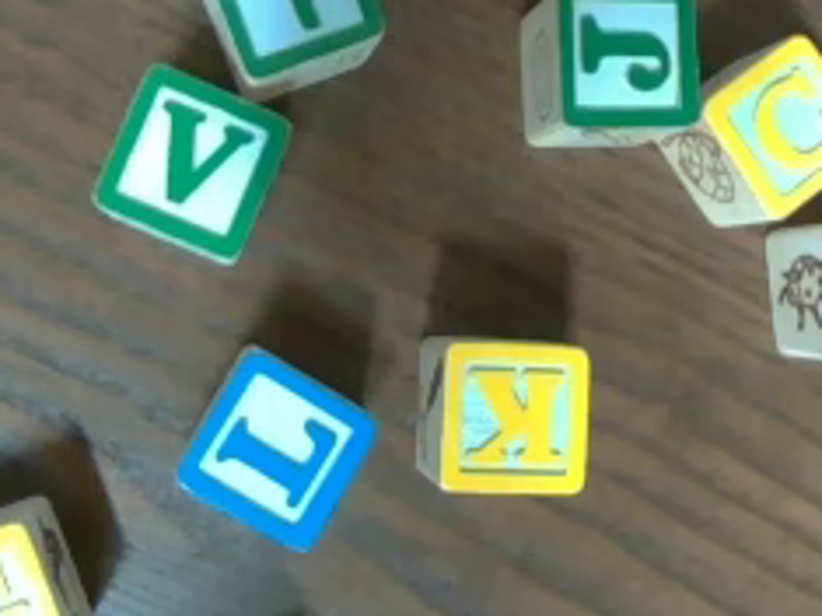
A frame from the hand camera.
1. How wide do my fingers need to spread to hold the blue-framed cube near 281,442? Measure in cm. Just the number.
3.1
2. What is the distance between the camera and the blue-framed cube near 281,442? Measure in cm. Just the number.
22.2
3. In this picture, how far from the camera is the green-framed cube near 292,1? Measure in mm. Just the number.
223
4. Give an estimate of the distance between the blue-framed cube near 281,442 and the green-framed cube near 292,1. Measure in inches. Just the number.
3.4
